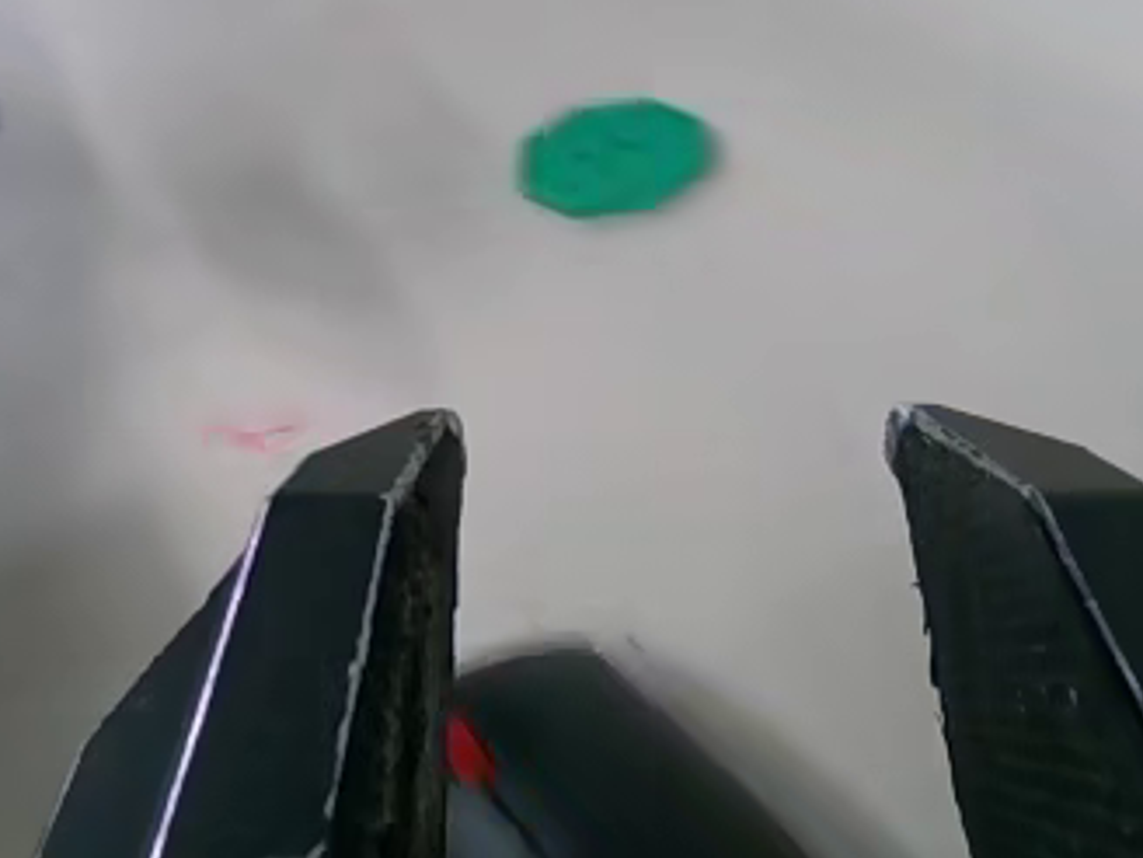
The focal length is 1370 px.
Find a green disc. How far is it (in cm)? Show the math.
Location: (608, 158)
Edges: (522, 171), (712, 144)
Size in the image = √((712 − 522)² + (171 − 144)²) = 192 px
Actual size ≈ 4.7 cm
Distance = focal length × actual size ÷ size in the image = 1370 × 4.7 ÷ 192 = 33.5 cm
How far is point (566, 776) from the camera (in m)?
0.185
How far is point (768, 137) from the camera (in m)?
0.348
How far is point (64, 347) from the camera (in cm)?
33.6
